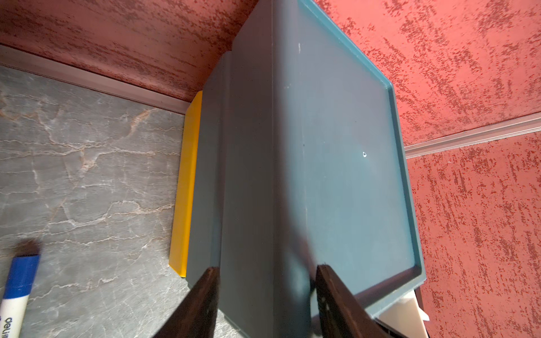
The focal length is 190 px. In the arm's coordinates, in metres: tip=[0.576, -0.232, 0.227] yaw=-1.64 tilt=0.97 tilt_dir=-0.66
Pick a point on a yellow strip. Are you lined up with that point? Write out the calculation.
Yellow strip: pixel (177, 252)
Where the gripper would land if lowered vertically: (268, 275)
Offset right in the image ~ -0.003 m
Offset up in the image ~ -0.004 m
Image right, in the arm's axes = (cos(yaw), sin(yaw)) = (cos(-1.64), sin(-1.64)) = (-0.069, -0.998)
Image up, in the arm's axes = (-sin(yaw), cos(yaw)) = (0.998, -0.069)
Move = offset right * image right + offset up * image up = -0.003 * (-0.069, -0.998) + (-0.004) * (0.998, -0.069) = (-0.004, 0.003) m
Goal = tip + move = (0.576, -0.232) + (-0.004, 0.003) = (0.572, -0.229) m
Distance to move = sqrt((-0.004)**2 + 0.003**2) = 0.005 m
Lined up (within 0.02 m)? 0.005 < 0.02, so yes
